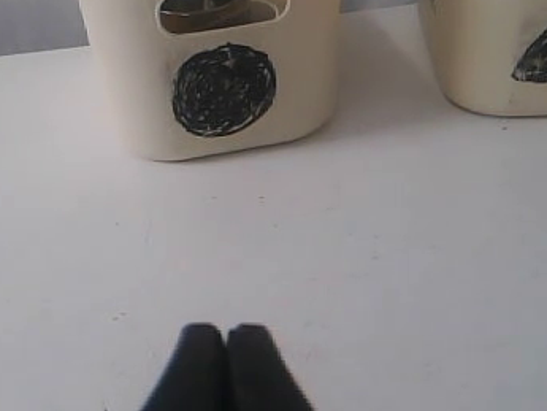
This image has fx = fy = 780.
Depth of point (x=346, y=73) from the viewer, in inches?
It's roughly 24.4 inches from the lens.

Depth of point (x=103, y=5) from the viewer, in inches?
It's roughly 17.5 inches from the lens.

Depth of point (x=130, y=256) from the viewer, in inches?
It's roughly 17.3 inches from the lens.

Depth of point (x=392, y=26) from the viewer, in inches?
It's roughly 27.4 inches from the lens.

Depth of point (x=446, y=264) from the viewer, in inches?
It's roughly 16.6 inches from the lens.

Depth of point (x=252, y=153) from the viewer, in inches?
It's roughly 20.8 inches from the lens.

